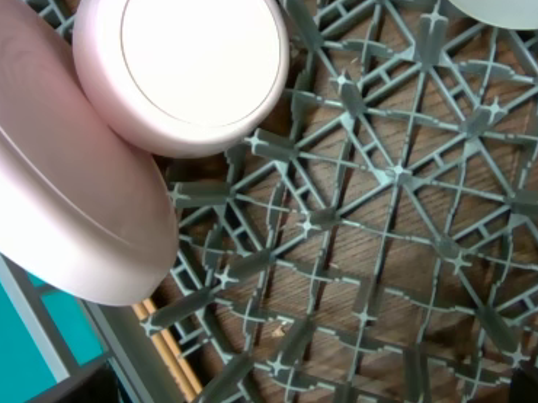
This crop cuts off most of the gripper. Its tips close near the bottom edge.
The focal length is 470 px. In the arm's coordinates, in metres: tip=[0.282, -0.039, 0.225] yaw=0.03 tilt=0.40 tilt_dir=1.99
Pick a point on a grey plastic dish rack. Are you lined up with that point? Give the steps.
Grey plastic dish rack: pixel (336, 2)
Where the gripper would land: (367, 250)
Offset right in the image ≈ -0.020 m
Offset up in the image ≈ 0.161 m
Image right, in the arm's axes = (cos(yaw), sin(yaw)) = (cos(0.03), sin(0.03)) = (1.000, 0.030)
Image up, in the arm's axes = (-sin(yaw), cos(yaw)) = (-0.030, 1.000)
Move = offset right · image right + offset up · image up = -0.020 · (1.000, 0.030) + 0.161 · (-0.030, 1.000) = (-0.025, 0.160) m
Target = tip + move = (0.282, -0.039) + (-0.025, 0.160) = (0.257, 0.121) m
Length of the move = √((-0.025)² + 0.160²) = 0.162 m
Lined up (within 0.02 m)? 0.162 ≥ 0.02, so no
